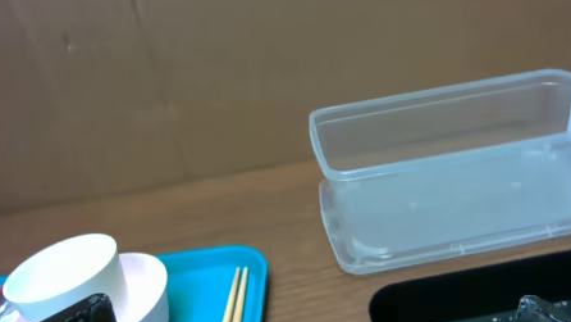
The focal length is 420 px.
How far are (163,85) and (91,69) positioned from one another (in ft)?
0.31

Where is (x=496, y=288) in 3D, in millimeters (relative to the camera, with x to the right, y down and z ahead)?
(160, 96, 302)

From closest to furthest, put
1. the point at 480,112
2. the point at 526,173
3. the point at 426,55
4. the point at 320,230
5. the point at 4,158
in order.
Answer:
1. the point at 526,173
2. the point at 320,230
3. the point at 480,112
4. the point at 426,55
5. the point at 4,158

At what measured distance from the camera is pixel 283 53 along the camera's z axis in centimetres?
57.9

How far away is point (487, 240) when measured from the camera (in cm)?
38.6

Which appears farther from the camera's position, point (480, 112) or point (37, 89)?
point (37, 89)

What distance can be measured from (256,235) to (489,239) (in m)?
0.25

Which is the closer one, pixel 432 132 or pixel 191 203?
pixel 432 132

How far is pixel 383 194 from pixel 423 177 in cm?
3.7

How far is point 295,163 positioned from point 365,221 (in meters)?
0.29

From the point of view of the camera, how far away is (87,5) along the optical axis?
54.8 centimetres

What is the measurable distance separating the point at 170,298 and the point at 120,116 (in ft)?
1.03

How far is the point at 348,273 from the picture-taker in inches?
15.40

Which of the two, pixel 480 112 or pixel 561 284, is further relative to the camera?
pixel 480 112

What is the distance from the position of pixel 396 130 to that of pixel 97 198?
1.532ft

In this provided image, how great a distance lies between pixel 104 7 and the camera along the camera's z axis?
54.9 centimetres

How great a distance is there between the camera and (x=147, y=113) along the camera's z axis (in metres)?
0.61

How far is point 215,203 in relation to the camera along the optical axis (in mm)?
577

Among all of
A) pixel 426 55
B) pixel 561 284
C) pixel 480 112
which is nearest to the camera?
pixel 561 284

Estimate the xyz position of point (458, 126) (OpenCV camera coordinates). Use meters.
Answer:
(0.222, -0.044, 0.517)

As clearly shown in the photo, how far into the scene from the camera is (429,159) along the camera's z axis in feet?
1.13

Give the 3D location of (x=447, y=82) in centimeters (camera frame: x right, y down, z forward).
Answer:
(24.1, -11.6, 60.2)

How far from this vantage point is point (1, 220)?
657mm
